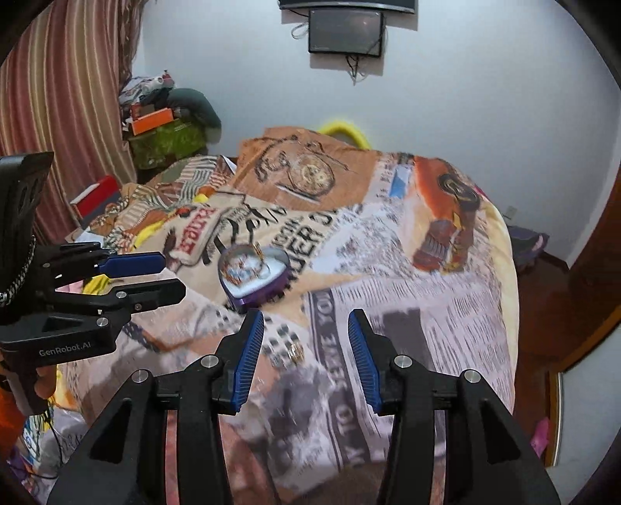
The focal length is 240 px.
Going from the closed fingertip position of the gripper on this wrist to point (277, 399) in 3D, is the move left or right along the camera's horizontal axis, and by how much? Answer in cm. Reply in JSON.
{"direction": "left", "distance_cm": 2.3}

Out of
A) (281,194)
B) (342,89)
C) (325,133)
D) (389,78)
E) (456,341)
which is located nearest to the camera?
(456,341)

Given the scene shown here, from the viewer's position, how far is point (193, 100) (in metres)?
1.219

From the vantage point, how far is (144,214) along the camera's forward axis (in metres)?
0.748

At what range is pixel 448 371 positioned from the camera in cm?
21.8

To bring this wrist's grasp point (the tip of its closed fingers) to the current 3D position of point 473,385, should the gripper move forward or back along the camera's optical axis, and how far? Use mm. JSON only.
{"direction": "back", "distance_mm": 73}

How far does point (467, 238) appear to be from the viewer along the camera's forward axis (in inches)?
18.21

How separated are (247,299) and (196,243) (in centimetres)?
16.7

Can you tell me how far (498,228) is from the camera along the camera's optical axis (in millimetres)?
474

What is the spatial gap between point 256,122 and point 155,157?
74.9 centimetres

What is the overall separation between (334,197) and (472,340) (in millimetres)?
466

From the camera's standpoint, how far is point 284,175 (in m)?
0.598

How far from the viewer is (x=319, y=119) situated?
128.6 cm

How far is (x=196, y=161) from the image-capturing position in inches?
41.12

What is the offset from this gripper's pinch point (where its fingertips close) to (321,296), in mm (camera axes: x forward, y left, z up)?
(147, -21, -10)

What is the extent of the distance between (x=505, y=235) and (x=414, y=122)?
3.073 feet

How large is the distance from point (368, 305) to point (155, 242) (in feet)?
1.304

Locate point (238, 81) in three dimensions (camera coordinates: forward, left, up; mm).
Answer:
(1233, 421, 1157)

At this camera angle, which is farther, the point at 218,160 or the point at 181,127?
the point at 181,127

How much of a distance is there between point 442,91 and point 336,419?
1.450 meters

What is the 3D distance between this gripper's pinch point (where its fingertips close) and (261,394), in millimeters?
110

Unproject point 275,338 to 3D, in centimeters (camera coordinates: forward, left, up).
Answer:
(23.5, 2.8, -8.4)

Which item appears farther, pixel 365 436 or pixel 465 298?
pixel 465 298

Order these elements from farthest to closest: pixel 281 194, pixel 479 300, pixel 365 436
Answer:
pixel 281 194 > pixel 479 300 > pixel 365 436

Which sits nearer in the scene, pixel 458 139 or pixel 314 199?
pixel 314 199

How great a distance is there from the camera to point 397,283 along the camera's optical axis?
0.999 ft

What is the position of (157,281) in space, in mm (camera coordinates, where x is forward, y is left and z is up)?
(140, 97, -17)
